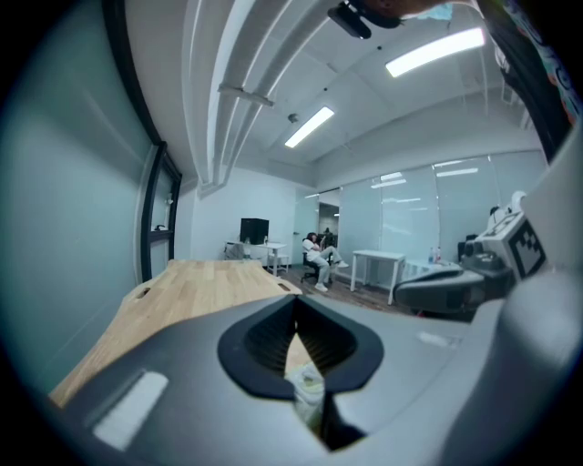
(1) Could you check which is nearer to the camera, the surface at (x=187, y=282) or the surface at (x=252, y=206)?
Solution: The surface at (x=187, y=282)
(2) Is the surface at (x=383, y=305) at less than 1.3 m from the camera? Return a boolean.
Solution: False
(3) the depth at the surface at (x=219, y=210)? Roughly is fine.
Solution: About 3.0 m
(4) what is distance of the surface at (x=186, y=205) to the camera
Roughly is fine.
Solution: About 1.7 m
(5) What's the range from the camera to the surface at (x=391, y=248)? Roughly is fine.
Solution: About 2.4 m
